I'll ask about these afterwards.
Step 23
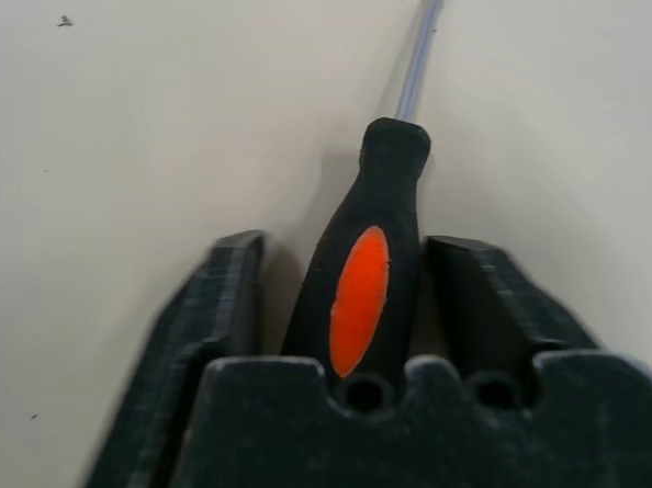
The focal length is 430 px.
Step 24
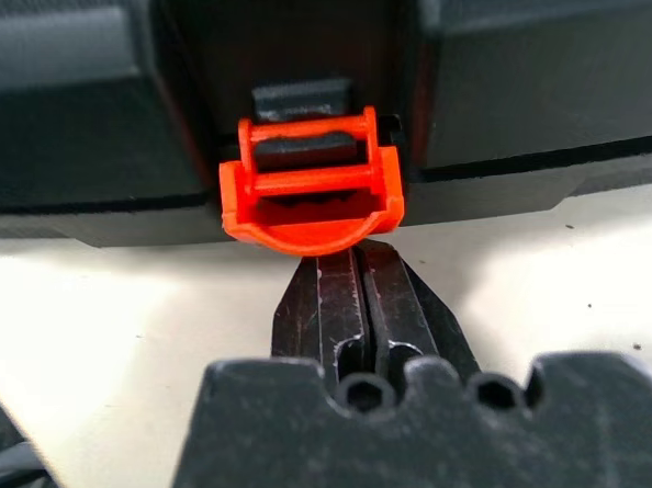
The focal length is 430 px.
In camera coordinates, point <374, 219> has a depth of 0.07 metres.
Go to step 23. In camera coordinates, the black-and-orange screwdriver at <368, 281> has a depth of 0.08 metres.
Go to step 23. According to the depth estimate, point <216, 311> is 0.07 metres from the camera.
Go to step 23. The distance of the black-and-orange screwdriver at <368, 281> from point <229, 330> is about 0.03 metres.
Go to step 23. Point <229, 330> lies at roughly 0.06 metres from the camera.
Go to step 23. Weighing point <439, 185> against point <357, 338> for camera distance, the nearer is point <357, 338>.
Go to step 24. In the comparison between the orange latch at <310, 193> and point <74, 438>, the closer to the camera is the orange latch at <310, 193>.
